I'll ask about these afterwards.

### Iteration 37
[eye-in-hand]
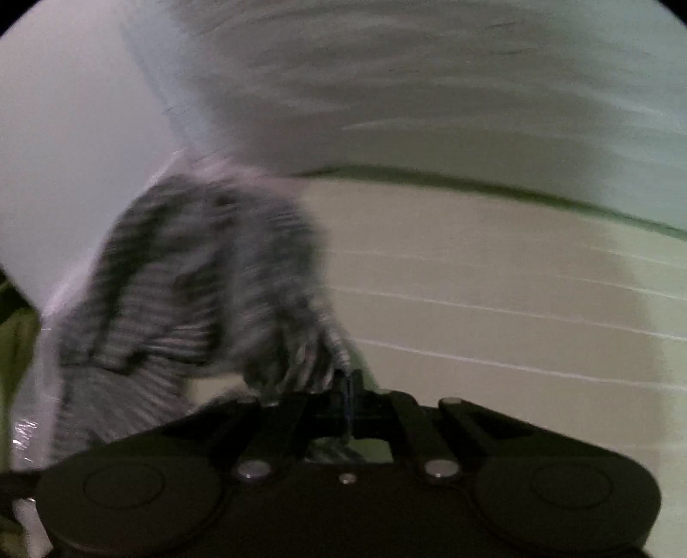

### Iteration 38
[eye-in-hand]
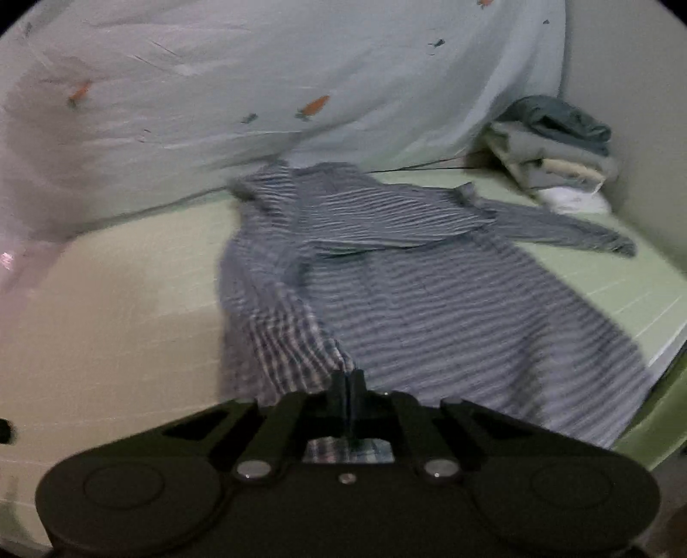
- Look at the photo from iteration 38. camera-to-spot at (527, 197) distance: 64 cm
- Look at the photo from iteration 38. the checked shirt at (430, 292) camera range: 35 cm
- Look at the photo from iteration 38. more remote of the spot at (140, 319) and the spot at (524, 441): the spot at (140, 319)
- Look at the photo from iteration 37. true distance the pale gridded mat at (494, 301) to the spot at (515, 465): 18 cm
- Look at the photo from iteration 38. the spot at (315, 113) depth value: 53 cm
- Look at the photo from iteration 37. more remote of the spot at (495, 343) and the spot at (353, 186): the spot at (353, 186)
